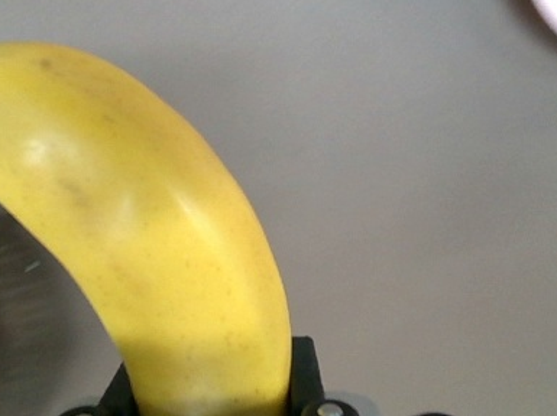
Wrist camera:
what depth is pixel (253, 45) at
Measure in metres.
The depth is 0.370 m.

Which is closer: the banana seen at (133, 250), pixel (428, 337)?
The banana seen at (133, 250), it seems.

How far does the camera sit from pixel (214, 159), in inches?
Looks like 4.4 in.

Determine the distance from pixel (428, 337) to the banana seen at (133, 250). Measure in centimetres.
approx 41.4 cm

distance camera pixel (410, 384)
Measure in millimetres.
About 491 mm.

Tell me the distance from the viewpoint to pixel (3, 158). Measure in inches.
3.8 in from the camera.

